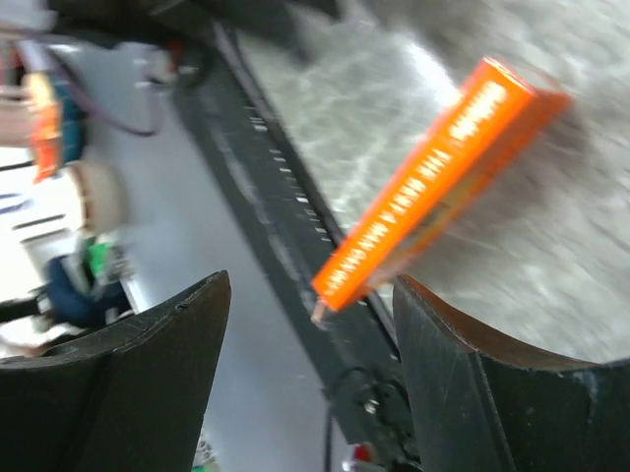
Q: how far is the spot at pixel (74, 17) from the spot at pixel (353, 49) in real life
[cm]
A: 29.0 cm
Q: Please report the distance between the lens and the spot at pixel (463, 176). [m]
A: 0.192 m
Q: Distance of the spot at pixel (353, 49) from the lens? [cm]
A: 32.5 cm
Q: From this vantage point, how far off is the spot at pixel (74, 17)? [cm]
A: 38.5 cm
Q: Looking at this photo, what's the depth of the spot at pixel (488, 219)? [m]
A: 0.277 m
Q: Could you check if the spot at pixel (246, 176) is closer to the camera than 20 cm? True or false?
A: false
